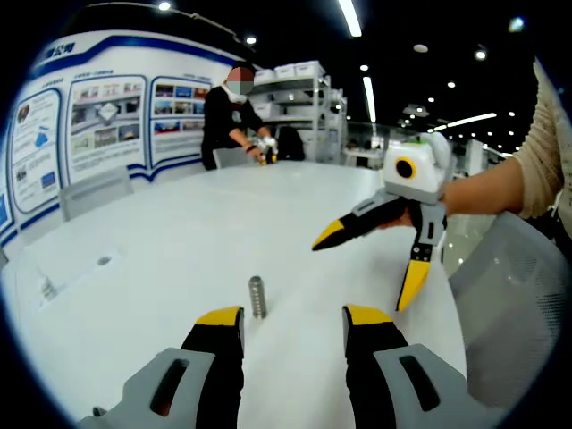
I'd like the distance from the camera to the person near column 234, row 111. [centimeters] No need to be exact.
135 centimeters

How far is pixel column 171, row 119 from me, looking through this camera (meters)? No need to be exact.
1.67 meters

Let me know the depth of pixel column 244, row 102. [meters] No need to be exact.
1.33 meters

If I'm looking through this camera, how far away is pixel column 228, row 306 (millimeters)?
210 millimeters

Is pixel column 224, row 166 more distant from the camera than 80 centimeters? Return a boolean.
true

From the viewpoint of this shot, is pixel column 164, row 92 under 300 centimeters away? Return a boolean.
true

